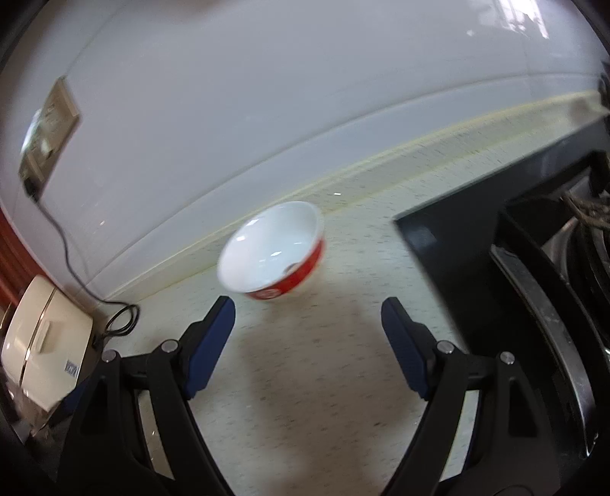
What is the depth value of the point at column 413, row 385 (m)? 0.07
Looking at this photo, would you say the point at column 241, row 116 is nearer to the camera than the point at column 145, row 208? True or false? true
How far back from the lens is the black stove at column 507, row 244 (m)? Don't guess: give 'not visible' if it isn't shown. 0.13
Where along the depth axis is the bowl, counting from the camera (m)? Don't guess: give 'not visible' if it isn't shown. 0.26
